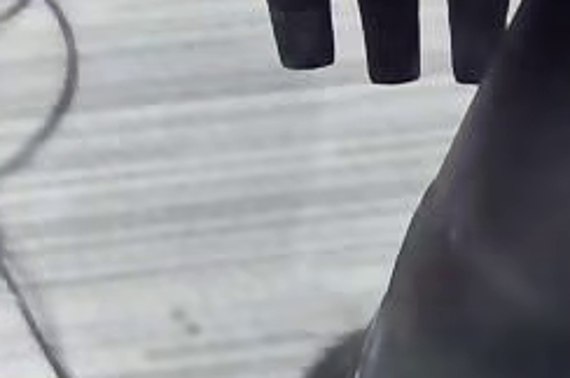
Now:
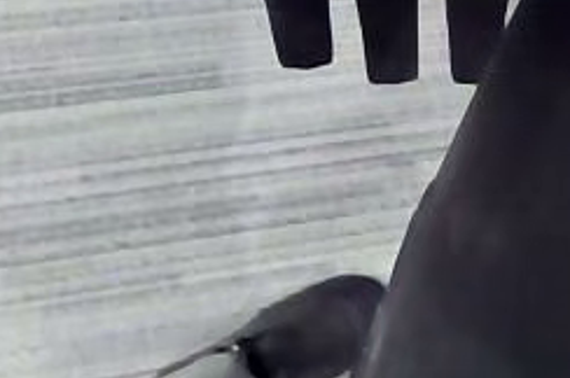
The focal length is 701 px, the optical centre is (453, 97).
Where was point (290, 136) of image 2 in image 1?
hidden
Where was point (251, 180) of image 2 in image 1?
hidden
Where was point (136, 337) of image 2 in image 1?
hidden
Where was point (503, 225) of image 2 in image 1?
on the gripper
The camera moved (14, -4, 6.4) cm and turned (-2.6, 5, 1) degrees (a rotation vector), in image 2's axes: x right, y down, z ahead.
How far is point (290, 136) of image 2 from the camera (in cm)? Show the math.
Same point in image 1: hidden, so can't triangulate
Depth ≈ 60.3 cm
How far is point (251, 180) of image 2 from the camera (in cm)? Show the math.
Same point in image 1: hidden, so can't triangulate
Depth ≈ 58.9 cm
